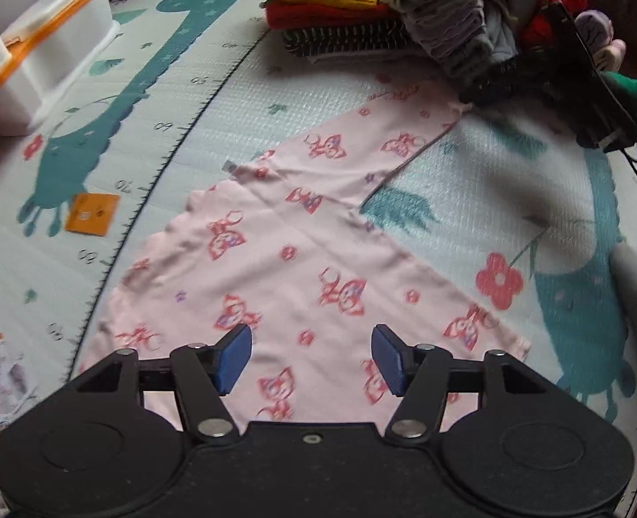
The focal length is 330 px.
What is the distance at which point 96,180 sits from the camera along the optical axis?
1.208 ft

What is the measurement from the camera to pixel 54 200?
361 millimetres

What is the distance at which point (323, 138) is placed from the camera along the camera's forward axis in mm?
377

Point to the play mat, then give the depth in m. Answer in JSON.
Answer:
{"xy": [206, 104], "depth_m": 0.409}

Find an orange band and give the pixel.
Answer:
(26, 49)

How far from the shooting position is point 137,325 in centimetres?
29.7

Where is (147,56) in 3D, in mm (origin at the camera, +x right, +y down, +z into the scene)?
(-323, -384, 473)

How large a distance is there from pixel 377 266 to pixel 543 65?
0.40 meters

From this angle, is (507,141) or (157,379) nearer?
(157,379)

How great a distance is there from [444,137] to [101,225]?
1.463 ft

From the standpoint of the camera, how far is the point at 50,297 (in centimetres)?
30.8

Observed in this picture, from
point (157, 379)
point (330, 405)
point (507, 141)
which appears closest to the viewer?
point (157, 379)

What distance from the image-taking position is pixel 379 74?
0.42 metres

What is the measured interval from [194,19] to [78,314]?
2.003 feet

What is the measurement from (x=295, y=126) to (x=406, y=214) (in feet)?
0.58

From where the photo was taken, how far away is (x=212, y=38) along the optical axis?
1.568ft

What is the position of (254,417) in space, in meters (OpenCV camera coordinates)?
(-0.056, 0.142, 0.265)

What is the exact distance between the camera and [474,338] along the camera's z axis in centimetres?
28.8

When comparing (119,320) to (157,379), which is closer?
(157,379)
